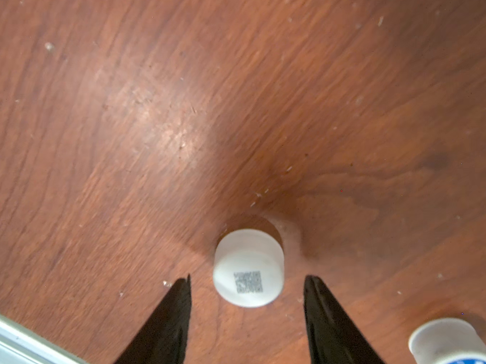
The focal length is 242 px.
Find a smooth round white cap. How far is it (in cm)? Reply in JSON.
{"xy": [247, 267], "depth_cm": 8.9}
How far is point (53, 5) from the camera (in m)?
0.074
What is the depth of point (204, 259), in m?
0.107
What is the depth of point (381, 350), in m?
0.127
